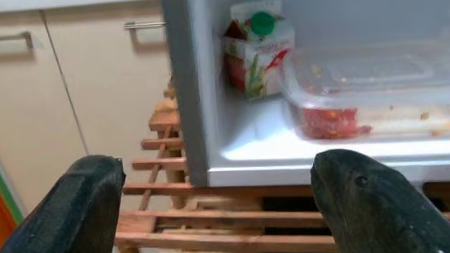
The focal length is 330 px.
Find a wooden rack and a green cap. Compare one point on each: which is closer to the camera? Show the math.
Wooden rack: at (210, 236), depth ≈ 30.5 cm
Green cap: at (262, 21), depth ≈ 39.6 cm
Depths: 30.5 < 39.6
Closer to the camera: wooden rack
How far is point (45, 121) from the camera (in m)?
0.898
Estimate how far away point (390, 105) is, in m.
0.319
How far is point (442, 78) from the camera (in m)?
0.330
